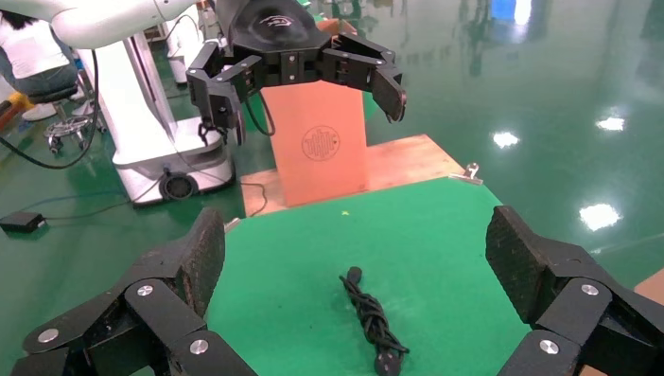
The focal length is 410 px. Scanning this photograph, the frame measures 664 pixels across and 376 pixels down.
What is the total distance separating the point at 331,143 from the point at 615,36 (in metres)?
2.389

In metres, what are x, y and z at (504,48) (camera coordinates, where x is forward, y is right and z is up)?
(2.772, 1.153, 0.929)

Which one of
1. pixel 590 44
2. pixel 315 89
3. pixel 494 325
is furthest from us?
pixel 590 44

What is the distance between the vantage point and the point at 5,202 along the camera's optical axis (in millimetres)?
2260

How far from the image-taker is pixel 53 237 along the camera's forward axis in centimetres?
195.1

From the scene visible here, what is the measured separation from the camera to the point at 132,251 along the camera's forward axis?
1.814m

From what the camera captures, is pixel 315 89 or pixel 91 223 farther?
pixel 91 223

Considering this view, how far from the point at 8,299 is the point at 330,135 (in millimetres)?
1468

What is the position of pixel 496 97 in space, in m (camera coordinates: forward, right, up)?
(2.235, 0.885, 0.489)

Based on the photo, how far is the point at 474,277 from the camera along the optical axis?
635mm

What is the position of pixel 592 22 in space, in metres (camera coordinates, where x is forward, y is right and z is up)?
(3.005, 1.893, 1.202)

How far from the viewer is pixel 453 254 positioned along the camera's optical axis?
0.678 meters

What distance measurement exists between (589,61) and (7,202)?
3462mm

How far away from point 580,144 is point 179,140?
182.0 cm

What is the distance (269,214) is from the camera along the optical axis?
83.4 cm

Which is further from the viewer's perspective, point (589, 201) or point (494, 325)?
point (589, 201)

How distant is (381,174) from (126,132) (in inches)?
45.09

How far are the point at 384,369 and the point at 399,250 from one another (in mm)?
237

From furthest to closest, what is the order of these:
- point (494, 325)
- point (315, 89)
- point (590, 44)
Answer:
point (590, 44) > point (315, 89) > point (494, 325)

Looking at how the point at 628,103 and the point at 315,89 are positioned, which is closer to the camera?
the point at 315,89

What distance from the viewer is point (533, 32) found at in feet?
9.685

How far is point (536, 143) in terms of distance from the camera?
185.2 cm

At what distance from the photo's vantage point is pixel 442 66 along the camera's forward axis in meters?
2.635
